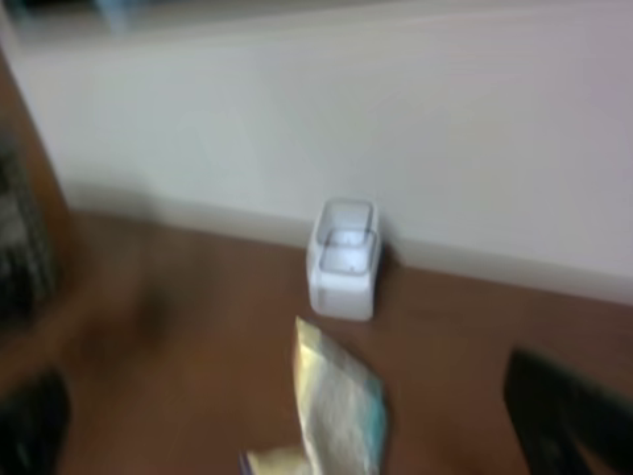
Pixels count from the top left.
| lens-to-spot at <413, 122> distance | 23 inches |
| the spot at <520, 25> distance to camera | 19 inches |
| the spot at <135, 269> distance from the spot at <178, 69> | 14 inches |
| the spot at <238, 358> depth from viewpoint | 21 inches |
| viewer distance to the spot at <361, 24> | 21 inches |
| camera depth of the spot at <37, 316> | 25 inches |
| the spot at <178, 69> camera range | 27 inches |
